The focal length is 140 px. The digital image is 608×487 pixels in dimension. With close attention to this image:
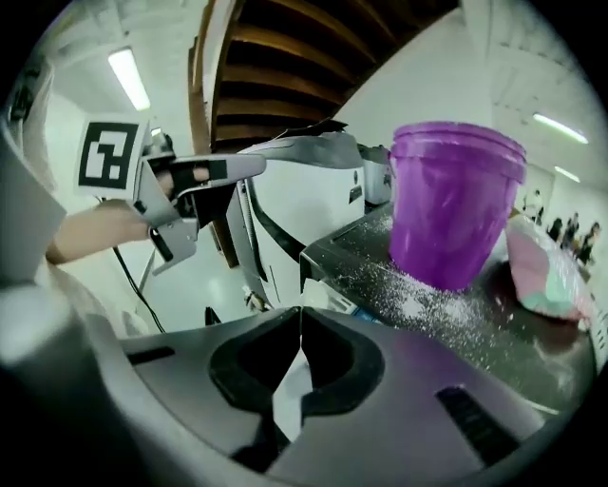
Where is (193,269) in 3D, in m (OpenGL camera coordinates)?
(-1.361, -0.384, -1.507)

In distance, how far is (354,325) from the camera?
0.238ft

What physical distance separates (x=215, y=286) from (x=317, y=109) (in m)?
2.15

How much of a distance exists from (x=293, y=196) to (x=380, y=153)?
858 millimetres

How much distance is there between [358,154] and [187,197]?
608 millimetres

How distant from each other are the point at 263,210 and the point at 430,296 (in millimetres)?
495

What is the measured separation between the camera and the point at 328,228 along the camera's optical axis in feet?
1.52

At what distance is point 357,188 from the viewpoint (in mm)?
535

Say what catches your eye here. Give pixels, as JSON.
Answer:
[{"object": "purple bucket", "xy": [454, 205]}, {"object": "pastel detergent bag", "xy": [541, 270]}]

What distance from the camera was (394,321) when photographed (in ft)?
0.36

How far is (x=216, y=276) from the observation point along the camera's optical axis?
1408 mm

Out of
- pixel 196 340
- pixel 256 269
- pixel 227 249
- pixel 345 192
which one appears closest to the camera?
pixel 196 340

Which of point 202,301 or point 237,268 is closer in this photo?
point 202,301

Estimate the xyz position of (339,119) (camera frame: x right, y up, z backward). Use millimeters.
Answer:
(393, 1293, -1273)

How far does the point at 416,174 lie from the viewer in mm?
116

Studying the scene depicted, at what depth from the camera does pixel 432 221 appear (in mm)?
114

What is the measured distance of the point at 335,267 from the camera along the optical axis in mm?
182

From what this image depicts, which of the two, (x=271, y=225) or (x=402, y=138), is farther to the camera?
(x=271, y=225)
